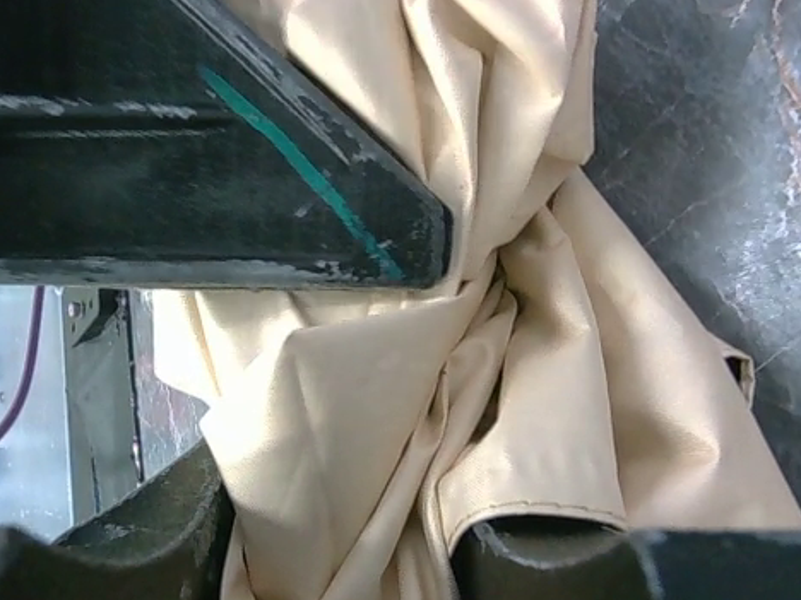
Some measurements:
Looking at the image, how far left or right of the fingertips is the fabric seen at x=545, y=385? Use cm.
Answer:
right by 2.8
